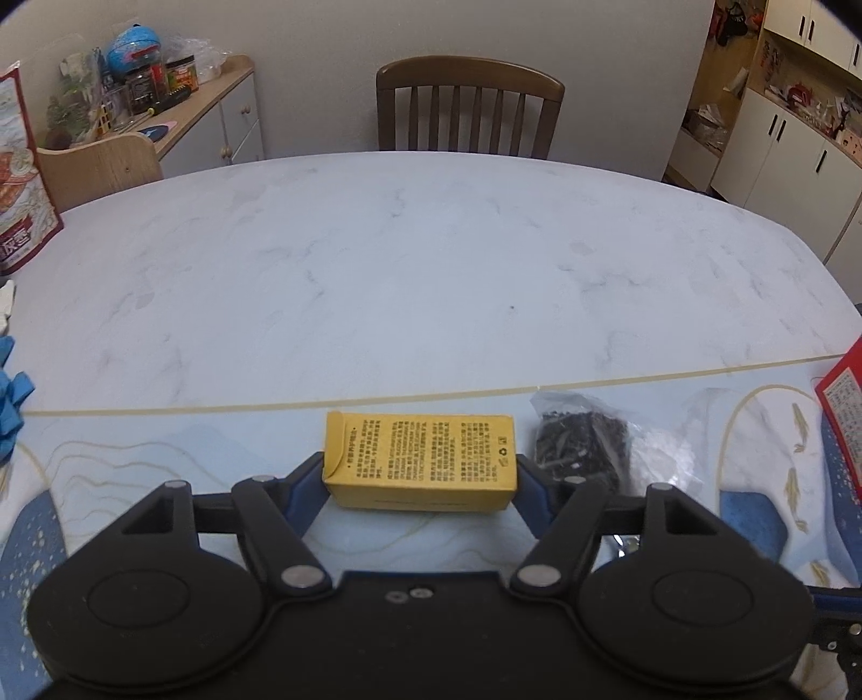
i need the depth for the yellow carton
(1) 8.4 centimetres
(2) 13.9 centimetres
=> (2)
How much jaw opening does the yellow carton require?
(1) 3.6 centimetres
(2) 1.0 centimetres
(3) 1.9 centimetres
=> (1)
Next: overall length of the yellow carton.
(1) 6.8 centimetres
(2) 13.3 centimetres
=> (1)
